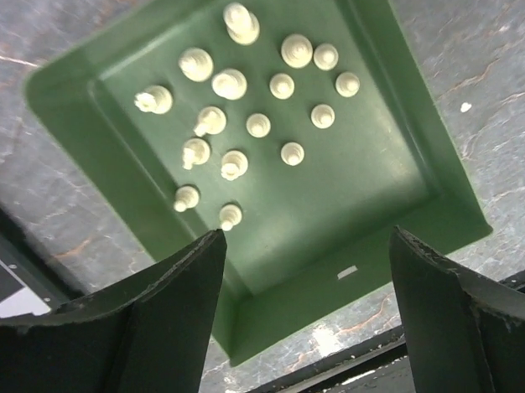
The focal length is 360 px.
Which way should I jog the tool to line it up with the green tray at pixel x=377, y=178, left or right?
right
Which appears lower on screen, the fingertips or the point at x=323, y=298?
the point at x=323, y=298
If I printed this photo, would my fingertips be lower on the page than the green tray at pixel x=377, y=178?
yes
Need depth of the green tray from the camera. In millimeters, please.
266
